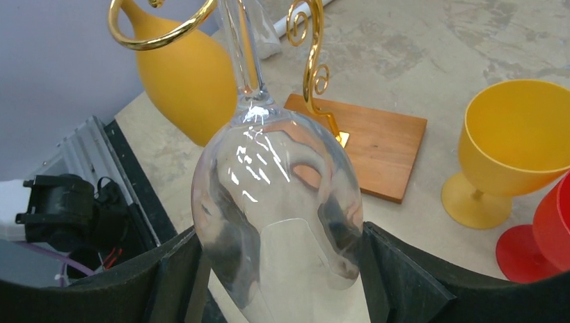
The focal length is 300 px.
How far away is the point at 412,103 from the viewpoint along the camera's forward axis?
0.44m

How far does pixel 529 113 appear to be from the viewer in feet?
0.82

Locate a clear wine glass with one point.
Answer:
[278, 195]

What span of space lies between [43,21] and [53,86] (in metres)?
0.12

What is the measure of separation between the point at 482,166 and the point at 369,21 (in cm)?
39.5

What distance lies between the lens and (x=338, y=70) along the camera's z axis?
509 mm

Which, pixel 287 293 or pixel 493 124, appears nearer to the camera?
pixel 287 293

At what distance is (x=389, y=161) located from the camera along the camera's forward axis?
0.39 m

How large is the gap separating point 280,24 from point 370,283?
0.54 meters

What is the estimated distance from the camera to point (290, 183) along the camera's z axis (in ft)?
0.32

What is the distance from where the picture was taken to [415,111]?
0.43 m

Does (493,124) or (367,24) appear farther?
(367,24)

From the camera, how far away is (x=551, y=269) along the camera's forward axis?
295 millimetres

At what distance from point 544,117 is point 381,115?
0.658 feet

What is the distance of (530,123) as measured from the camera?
0.834 feet

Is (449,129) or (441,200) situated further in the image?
(449,129)

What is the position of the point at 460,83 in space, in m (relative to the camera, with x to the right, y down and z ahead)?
(0.253, -0.112, 0.429)

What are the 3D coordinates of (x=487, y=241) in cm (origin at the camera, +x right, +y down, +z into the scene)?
(23.0, 9.1, 33.5)
